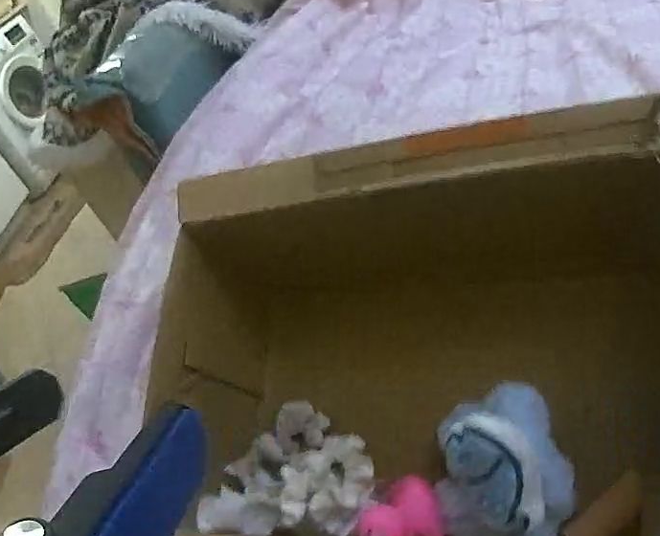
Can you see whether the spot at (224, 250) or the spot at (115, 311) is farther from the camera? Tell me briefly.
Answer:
Probably the spot at (115, 311).
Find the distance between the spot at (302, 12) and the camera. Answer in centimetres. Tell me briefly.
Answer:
Close to 83.8 cm.
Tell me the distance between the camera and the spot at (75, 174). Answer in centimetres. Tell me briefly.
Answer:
Approximately 99.2 cm.
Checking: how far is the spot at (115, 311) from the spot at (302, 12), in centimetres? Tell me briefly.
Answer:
roughly 54.6 cm
